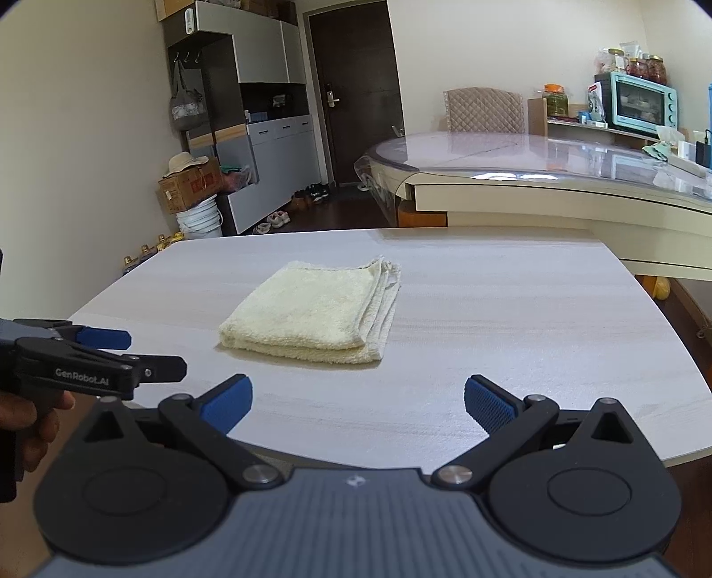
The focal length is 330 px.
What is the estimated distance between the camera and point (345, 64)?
285.3cm

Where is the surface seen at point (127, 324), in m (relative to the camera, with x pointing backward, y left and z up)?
(-0.355, 0.297, -0.029)

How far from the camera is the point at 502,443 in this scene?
2.53 inches

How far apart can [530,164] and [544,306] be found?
0.285 metres

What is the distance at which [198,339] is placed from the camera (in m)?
0.310

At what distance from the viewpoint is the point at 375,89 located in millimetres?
2913

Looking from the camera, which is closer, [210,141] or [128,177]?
[128,177]

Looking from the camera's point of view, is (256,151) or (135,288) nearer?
(135,288)

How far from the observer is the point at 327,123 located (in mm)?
3252

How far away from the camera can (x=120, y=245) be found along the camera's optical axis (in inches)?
63.94

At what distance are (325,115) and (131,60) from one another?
87.93 inches

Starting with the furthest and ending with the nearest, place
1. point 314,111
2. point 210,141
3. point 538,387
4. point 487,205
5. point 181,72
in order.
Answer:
point 314,111
point 210,141
point 181,72
point 487,205
point 538,387

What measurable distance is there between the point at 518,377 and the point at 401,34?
1984 mm

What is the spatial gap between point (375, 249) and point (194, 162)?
6.441ft

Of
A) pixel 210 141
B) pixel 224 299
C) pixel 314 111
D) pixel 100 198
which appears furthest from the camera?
pixel 314 111

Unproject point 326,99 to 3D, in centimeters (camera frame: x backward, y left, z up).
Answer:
(-311.5, 32.9, 221.7)

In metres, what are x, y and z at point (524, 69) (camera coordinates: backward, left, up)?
(-1.288, -0.909, 1.267)

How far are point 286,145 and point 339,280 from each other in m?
2.852

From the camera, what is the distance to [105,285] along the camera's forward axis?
1.544 m

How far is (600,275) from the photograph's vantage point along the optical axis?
0.305m

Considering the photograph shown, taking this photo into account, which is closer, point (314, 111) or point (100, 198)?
point (100, 198)

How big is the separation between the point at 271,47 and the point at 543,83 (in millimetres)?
2331

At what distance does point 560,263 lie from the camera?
1.122 feet
